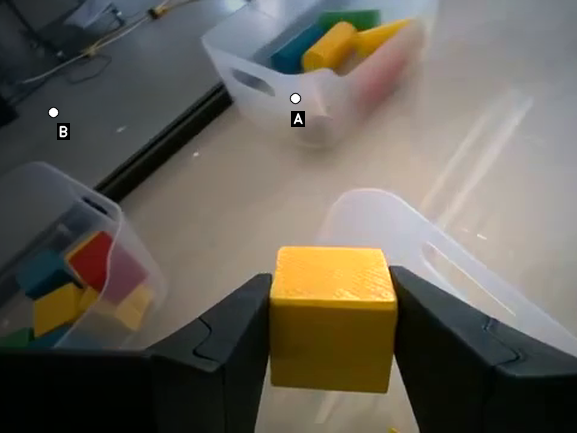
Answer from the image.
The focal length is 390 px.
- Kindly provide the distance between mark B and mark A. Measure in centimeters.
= 244.4
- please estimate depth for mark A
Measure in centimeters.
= 29.9
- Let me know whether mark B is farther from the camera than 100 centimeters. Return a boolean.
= True
